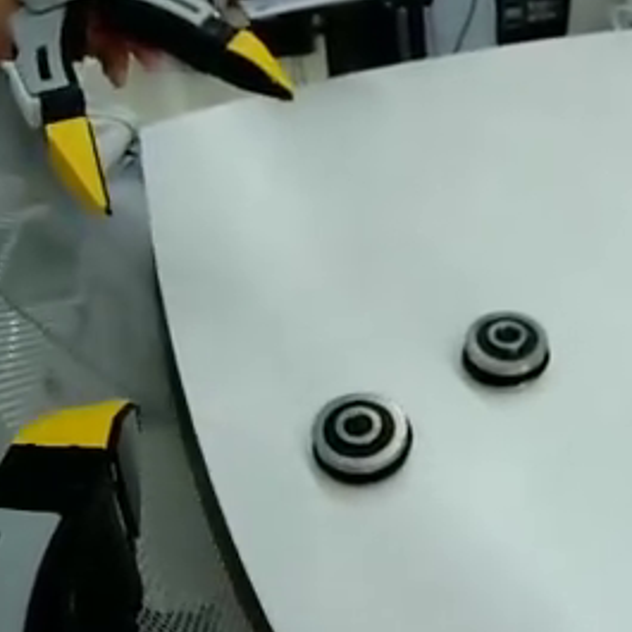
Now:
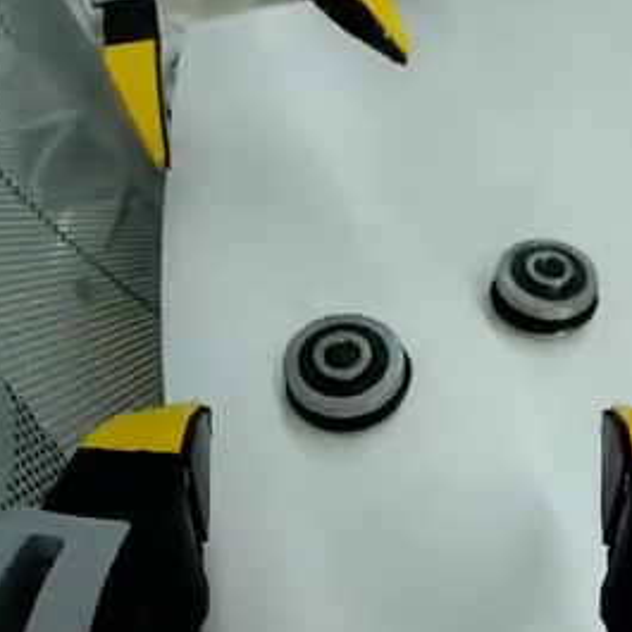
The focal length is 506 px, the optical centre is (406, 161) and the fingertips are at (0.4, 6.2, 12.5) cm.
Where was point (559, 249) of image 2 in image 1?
[513, 318]
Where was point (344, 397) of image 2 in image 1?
[364, 457]
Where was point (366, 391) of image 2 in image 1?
[381, 451]
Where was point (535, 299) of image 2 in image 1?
[499, 361]
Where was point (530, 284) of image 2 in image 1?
[493, 350]
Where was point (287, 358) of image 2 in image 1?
[313, 431]
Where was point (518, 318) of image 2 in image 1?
[487, 377]
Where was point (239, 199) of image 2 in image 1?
[229, 301]
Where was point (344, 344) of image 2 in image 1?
[358, 417]
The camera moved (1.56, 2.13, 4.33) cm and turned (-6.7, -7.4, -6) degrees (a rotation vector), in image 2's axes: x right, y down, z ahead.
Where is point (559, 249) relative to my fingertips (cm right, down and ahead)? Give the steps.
Match in image 1: (513, 318)
Lens distortion: too large to triangulate
Depth ~ 20.1 cm
Right of the camera ~ 6.3 cm
Down from the camera ~ 3.6 cm
Offset = (right, down, depth) - fingertips = (6.3, 3.6, 20.1) - (0.4, 6.2, 12.5) = (5.9, -2.6, 7.6) cm
Between the fingers? no
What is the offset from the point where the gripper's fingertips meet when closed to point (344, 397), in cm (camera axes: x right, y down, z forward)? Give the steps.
Match in image 1: (364, 457)
Lens distortion: too large to triangulate
Depth ~ 14.7 cm
Right of the camera ~ -1.9 cm
Down from the camera ~ 7.5 cm
Offset = (right, down, depth) - fingertips = (-1.9, 7.5, 14.7) - (0.4, 6.2, 12.5) = (-2.3, 1.3, 2.2) cm
Between the fingers? no
